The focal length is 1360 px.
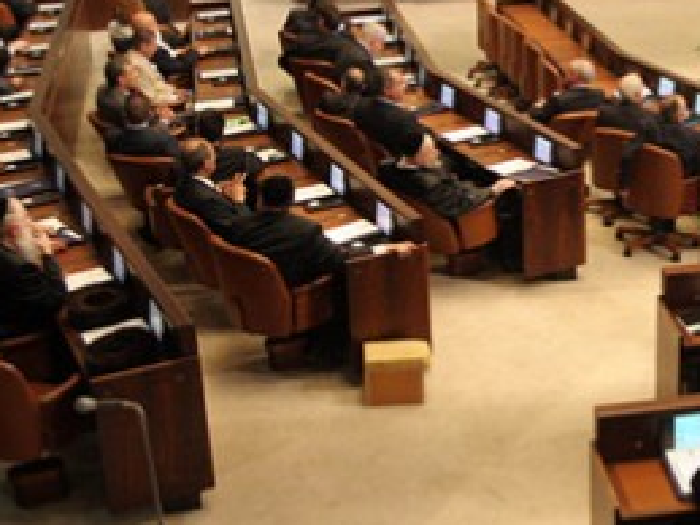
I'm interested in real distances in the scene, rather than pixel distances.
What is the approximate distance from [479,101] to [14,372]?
4.58 metres

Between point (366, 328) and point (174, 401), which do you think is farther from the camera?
point (366, 328)

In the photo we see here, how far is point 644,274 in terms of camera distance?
8849mm

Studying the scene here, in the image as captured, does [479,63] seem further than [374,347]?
Yes

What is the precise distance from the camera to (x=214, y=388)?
770 centimetres

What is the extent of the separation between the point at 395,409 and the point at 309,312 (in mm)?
734

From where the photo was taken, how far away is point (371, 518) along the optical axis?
20.8 ft

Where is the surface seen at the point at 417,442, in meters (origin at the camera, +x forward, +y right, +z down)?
(6.97, 0.35, 0.91)

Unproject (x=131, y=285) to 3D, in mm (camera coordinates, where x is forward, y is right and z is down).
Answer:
(7006, -1075, 109)

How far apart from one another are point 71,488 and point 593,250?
4.05m

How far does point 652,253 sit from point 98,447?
4.08m

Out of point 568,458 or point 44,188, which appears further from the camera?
point 44,188

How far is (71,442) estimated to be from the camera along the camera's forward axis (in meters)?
7.14

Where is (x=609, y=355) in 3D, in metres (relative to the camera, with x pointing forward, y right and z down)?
(7.75, 1.49, 0.54)

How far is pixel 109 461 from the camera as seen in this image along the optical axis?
6.37m

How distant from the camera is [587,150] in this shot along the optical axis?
9.84m

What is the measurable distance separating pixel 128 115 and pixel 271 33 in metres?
5.85

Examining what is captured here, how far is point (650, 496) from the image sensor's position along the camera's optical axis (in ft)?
16.5

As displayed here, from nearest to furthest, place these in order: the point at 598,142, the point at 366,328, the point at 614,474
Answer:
1. the point at 614,474
2. the point at 366,328
3. the point at 598,142

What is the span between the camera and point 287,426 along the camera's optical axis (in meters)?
7.22

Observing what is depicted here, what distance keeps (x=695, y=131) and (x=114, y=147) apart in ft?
12.8

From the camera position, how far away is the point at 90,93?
13723 mm

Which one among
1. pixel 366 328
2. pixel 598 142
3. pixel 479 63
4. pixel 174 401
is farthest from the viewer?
pixel 479 63
